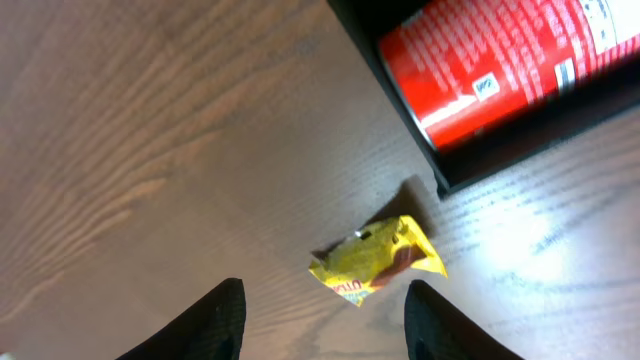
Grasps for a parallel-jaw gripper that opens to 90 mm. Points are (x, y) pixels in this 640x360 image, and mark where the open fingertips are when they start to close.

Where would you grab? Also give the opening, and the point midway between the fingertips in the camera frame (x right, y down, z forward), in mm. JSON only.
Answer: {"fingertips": [[342, 224], [400, 283]], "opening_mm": 68, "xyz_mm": [38, 57, 249]}

